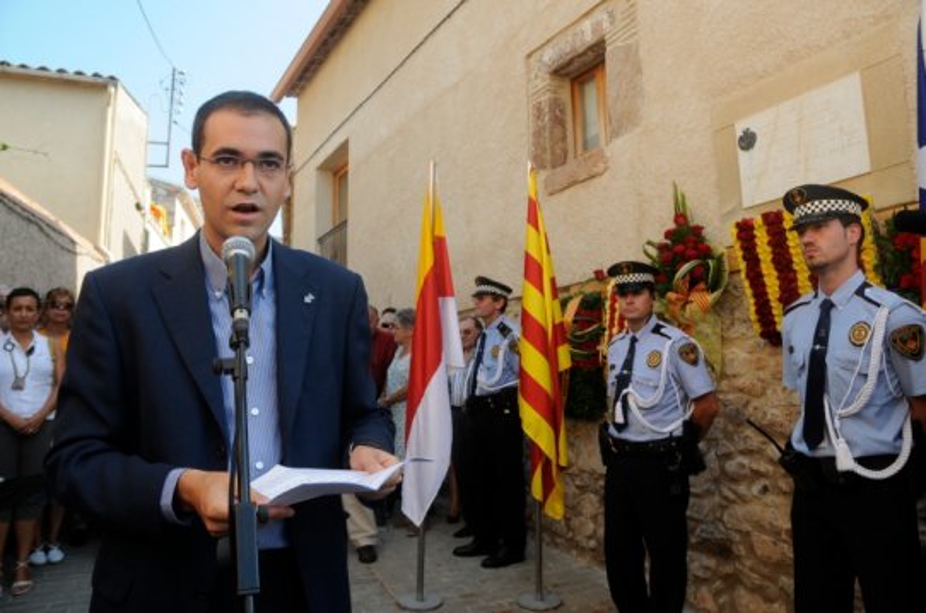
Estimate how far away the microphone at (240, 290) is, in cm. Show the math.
Edges: (239, 236), (239, 333)
Physical size across the line of sight ≈ 19.7 cm
Size in pixels = 333 − 236 = 97 px
Focal length ≈ 650 px
Depth = focal length × physical size ÷ size in pixels = 650 × 19.7 ÷ 97 = 132.0 cm
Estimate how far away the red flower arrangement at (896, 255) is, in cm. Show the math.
Edges: (891, 215), (920, 305)
Physical size across the line of sight ≈ 43.3 cm
Size in pixels = √((920 − 891)² + (305 − 215)²) = 95 px
Depth = focal length × physical size ÷ size in pixels = 650 × 43.3 ÷ 95 = 296.3 cm
